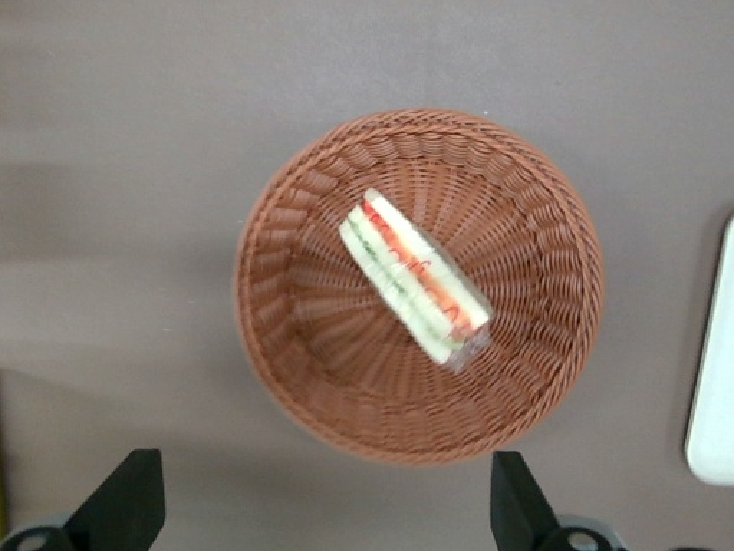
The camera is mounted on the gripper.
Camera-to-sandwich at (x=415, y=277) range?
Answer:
It's 400 millimetres away.
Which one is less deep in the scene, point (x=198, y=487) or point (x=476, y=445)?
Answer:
That would be point (x=476, y=445).
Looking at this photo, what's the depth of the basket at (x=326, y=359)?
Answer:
Approximately 505 millimetres.
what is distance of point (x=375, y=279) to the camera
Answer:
The camera is 420 millimetres from point (x=375, y=279).
